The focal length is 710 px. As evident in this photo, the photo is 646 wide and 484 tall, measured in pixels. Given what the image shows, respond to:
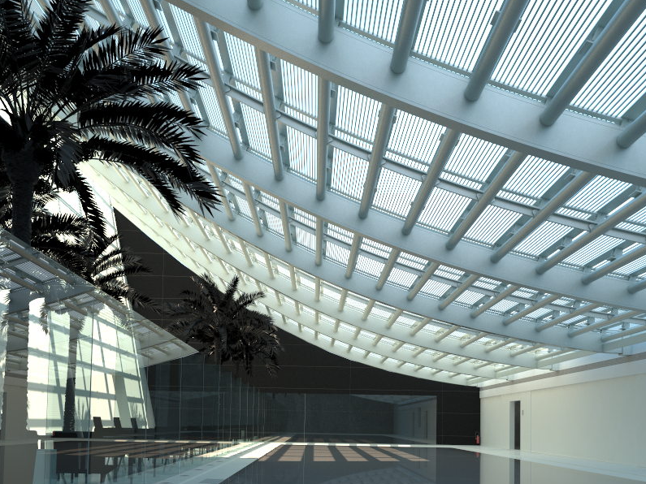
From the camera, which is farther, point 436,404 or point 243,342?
point 436,404

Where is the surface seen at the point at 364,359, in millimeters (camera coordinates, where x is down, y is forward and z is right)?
(6362, 38441, 2282)

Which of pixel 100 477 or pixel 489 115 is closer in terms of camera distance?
pixel 100 477

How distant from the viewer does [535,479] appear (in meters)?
14.3

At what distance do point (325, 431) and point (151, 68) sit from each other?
29112mm

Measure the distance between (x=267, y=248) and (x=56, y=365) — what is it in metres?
14.1

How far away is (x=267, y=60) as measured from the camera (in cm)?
1059

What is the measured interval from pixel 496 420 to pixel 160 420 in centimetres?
2638

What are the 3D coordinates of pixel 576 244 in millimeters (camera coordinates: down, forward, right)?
(70, 12681, 4421)

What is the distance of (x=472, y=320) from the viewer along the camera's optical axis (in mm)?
20691

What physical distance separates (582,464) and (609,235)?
408 inches

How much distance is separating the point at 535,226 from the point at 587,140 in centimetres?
346

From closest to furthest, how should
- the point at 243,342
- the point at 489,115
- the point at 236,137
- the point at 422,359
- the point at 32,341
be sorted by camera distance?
the point at 32,341 → the point at 489,115 → the point at 236,137 → the point at 243,342 → the point at 422,359

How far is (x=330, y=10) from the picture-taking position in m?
8.61

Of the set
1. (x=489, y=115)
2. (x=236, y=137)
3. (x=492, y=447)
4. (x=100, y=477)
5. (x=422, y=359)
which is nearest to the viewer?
(x=100, y=477)

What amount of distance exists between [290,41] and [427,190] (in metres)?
4.01

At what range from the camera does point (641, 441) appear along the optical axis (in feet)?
63.4

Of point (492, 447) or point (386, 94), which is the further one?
point (492, 447)

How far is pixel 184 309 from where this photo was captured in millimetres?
26945

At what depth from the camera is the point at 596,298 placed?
1471 centimetres

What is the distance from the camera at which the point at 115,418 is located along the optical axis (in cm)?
917

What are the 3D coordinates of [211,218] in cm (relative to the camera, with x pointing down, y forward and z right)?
(-65, 2135, -328)

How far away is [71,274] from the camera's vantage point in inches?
305
